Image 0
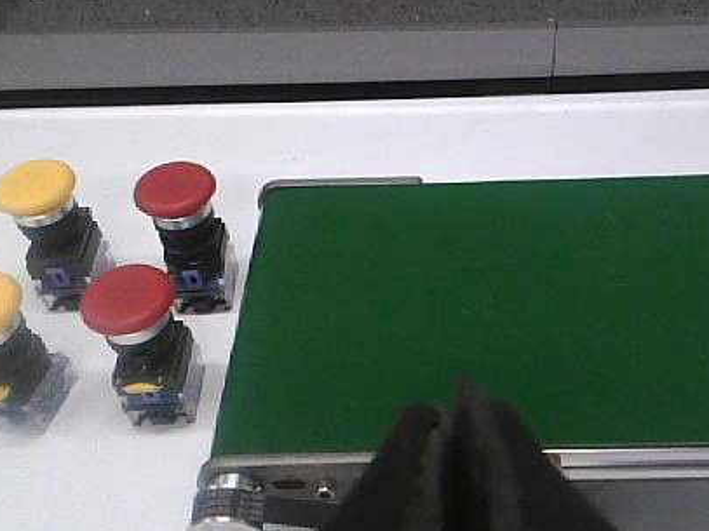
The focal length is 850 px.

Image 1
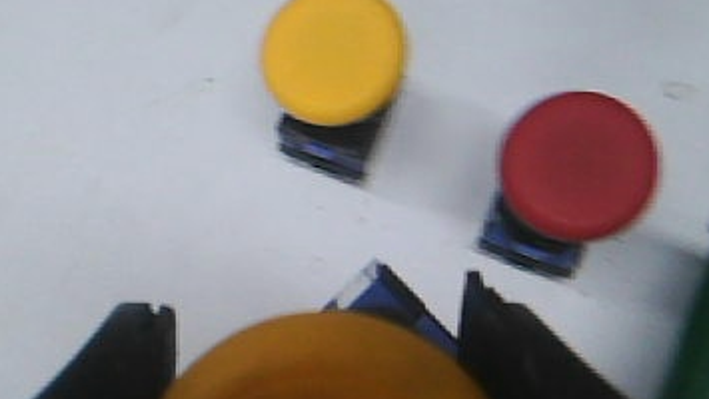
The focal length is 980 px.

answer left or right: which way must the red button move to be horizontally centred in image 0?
right
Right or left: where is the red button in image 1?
right
